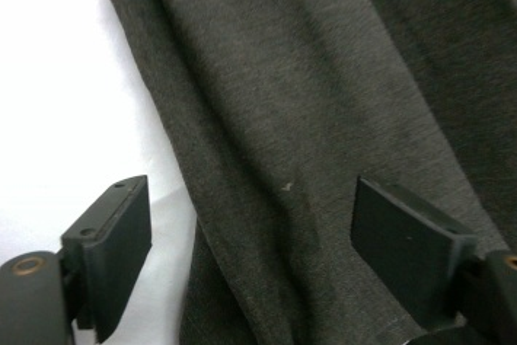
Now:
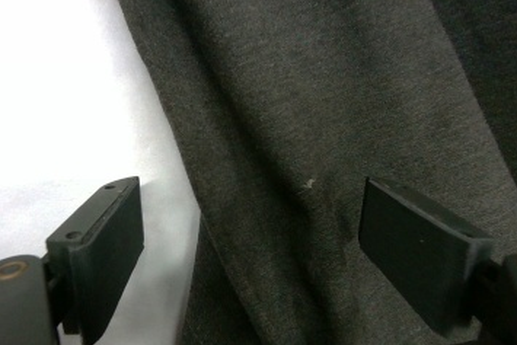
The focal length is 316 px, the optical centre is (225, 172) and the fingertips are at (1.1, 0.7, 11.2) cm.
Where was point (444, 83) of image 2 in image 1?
[403, 101]
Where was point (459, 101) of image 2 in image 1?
[416, 115]
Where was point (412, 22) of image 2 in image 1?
[372, 51]
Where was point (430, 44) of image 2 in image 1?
[388, 69]
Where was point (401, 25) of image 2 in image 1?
[362, 54]
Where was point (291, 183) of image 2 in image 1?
[272, 187]
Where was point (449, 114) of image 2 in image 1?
[408, 127]
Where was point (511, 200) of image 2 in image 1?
[469, 201]
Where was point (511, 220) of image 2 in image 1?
[469, 218]
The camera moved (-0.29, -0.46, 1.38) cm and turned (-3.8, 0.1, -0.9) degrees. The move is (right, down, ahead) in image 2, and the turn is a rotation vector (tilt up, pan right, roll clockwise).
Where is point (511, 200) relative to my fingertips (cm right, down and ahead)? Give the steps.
Same point in image 1: (469, 201)
Lens distortion: small
Without the rotation = (469, 201) rotated by (3.8, -0.1, 0.9) degrees = (467, 184)
Parallax in x = 467 - 511 = -44 px
Pixels from centre = 467 - 225 = 242 px
Depth = (focal length × move right - pixels from centre × move ahead) / parallax = (316 × (-0.29) - 242 × 1.38) / (-44) = (-91.64 - 333.96) / (-44) = -425.6 / (-44) = 9.7 cm
Right of the camera = (x - centre x) × depth / focal length = (511 - 225) × 9.7 / 316 = 8.8 cm
Down from the camera = (y - centre y) × depth / focal length = (200 - 172) × 9.7 / 316 = 0.9 cm
From the fingertips = (right, down, depth) - fingertips = (8.8, 0.9, 9.7) - (1.1, 0.7, 11.2) = (7.7, 0.2, -1.5) cm
Is that point where the fingertips would close? no
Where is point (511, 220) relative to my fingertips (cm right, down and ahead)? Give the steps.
Same point in image 1: (469, 218)
Lens distortion: small
Without the rotation = (469, 218) rotated by (3.8, -0.1, 0.9) degrees = (466, 201)
Parallax in x = 466 - 511 = -45 px
Pixels from centre = 466 - 225 = 241 px
Depth = (focal length × move right - pixels from centre × move ahead) / parallax = (316 × (-0.29) - 241 × 1.38) / (-45) = (-91.64 - 332.58) / (-45) = -424.22 / (-45) = 9.4 cm
Right of the camera = (x - centre x) × depth / focal length = (511 - 225) × 9.4 / 316 = 8.5 cm
Down from the camera = (y - centre y) × depth / focal length = (220 - 172) × 9.4 / 316 = 1.4 cm
From the fingertips = (right, down, depth) - fingertips = (8.5, 1.4, 9.4) - (1.1, 0.7, 11.2) = (7.4, 0.7, -1.8) cm
Is that point where the fingertips would close? no
